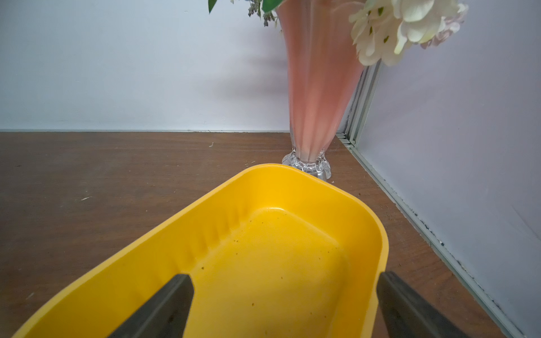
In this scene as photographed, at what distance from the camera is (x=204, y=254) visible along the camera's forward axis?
0.679ft

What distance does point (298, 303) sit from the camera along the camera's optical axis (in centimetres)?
18.2

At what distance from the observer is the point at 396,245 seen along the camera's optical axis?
0.828ft

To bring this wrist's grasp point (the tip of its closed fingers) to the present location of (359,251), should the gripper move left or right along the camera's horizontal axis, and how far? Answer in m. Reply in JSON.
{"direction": "right", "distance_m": 0.092}

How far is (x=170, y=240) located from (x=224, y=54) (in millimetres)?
372

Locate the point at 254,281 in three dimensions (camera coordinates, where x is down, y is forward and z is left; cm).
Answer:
(10.7, 19.4, 2.2)

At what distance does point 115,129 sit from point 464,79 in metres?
0.662

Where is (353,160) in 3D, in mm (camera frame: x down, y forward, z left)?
(-18, 419, -171)

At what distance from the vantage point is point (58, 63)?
36.1 cm

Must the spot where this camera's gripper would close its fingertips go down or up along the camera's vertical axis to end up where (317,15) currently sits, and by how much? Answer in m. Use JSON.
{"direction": "up", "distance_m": 0.192}

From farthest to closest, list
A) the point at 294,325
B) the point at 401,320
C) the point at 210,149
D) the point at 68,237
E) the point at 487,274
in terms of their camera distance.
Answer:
the point at 210,149
the point at 487,274
the point at 68,237
the point at 294,325
the point at 401,320

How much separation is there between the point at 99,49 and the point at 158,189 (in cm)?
29.8

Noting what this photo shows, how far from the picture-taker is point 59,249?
0.204 meters

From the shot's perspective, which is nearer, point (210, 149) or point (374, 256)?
point (374, 256)

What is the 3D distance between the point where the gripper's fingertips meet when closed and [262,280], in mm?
116

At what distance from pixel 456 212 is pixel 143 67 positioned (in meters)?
0.621

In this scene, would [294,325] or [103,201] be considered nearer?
[294,325]

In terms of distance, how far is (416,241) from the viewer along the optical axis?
0.853 ft

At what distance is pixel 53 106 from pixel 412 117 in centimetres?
73.0

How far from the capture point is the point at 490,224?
0.852ft

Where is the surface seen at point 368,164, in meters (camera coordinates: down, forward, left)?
(-0.011, 0.419, -0.206)

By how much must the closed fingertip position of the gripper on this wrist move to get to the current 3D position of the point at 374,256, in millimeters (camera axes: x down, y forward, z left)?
(24, 80, -91)

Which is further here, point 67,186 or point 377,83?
point 377,83

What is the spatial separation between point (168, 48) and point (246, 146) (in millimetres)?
238

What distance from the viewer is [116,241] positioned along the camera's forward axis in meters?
0.216

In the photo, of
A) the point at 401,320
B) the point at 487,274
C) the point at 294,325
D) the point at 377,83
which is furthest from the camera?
the point at 377,83

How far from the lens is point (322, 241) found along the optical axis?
240 mm
